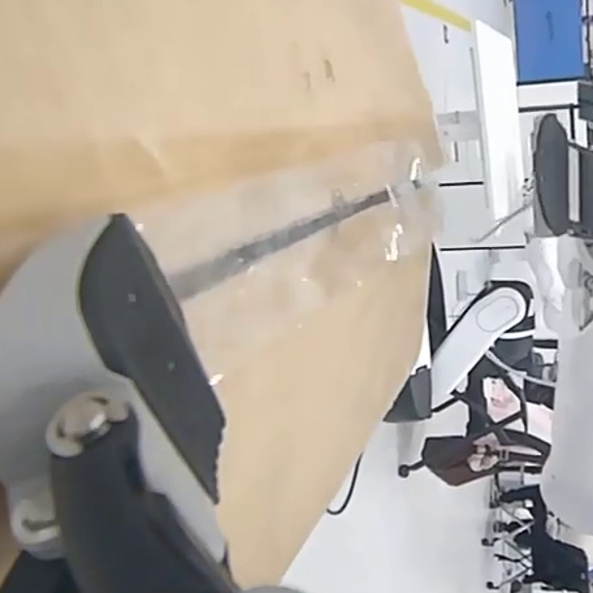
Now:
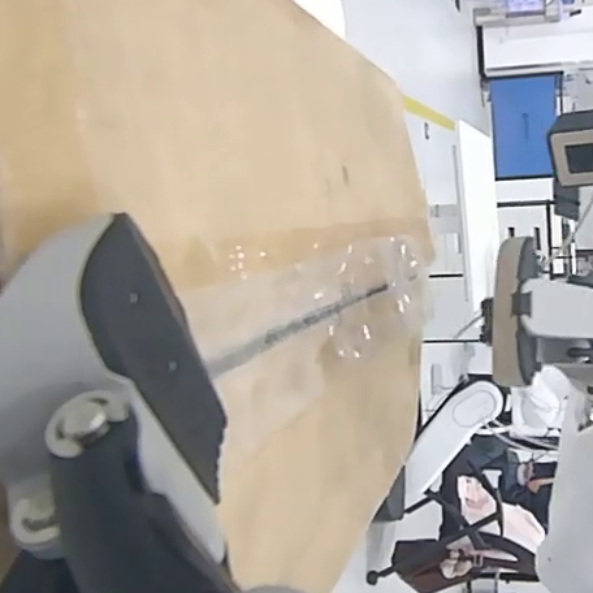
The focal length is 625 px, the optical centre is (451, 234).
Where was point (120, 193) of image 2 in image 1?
[6, 90]
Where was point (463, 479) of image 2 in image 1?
[488, 380]
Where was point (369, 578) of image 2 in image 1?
[401, 471]
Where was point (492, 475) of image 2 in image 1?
[517, 376]
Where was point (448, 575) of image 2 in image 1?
[475, 468]
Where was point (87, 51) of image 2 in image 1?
out of view
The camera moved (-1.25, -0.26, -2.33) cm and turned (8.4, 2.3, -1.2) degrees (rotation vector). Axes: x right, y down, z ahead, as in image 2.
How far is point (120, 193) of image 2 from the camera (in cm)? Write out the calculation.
Same point in image 1: (6, 90)
Lens distortion: too large to triangulate
Estimated depth ≈ 12.9 cm
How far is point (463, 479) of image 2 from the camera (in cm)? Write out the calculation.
Same point in image 1: (488, 380)
Lens distortion: small
With the camera's turn undone = (488, 380) rotated by (-8.4, -2.3, 1.2) degrees = (460, 481)
Shift in x = 460 − 463 = -3 px, too small to triangulate
Estimated depth ≈ 286.0 cm
